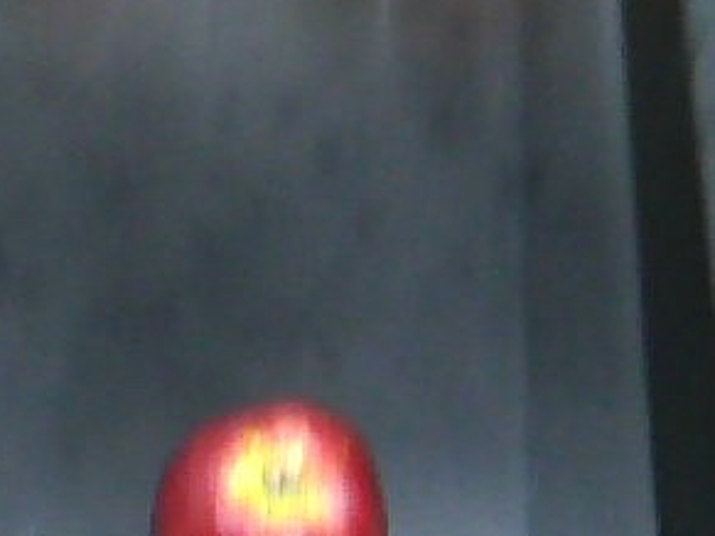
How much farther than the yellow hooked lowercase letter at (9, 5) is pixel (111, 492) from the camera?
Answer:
The camera can't see the yellow hooked lowercase letter from here.
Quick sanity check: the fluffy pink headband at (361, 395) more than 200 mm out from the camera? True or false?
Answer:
I can't answer that: there isn't a fluffy pink headband in the photo.
